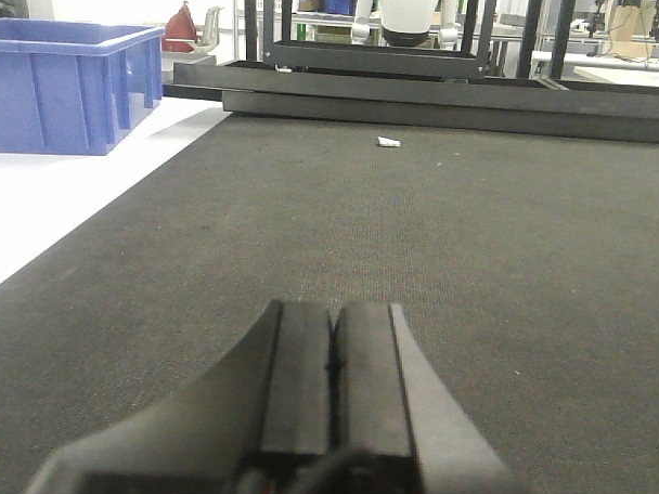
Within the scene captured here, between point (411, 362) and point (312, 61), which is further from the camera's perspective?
point (312, 61)

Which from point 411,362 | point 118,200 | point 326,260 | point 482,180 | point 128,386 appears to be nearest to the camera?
point 411,362

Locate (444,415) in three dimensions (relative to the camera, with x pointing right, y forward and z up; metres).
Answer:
(0.017, 0.081, -0.025)

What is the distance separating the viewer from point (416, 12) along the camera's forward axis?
7.808ft

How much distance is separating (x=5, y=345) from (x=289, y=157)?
47.9 centimetres

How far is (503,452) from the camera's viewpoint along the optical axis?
0.283 metres

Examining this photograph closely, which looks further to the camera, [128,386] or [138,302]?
[138,302]

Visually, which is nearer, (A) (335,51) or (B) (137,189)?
(B) (137,189)

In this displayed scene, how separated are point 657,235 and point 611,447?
0.355 meters

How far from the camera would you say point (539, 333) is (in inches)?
14.83

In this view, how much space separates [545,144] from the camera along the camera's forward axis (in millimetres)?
878

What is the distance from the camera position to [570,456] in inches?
10.92

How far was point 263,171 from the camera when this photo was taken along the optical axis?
2.256 ft

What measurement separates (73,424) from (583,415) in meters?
0.272

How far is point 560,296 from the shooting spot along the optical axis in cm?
42.7

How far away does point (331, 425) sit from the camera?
80 millimetres

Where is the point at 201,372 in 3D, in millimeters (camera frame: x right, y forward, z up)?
(-76, 320, -74)

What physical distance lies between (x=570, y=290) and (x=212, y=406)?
1.361 feet

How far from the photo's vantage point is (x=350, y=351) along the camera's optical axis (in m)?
0.095

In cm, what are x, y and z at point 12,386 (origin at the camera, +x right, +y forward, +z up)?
(-17.5, 30.0, -7.7)

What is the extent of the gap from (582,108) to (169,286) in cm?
79.1

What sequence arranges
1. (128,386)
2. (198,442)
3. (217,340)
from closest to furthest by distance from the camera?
(198,442)
(128,386)
(217,340)

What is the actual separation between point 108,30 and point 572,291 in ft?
3.417
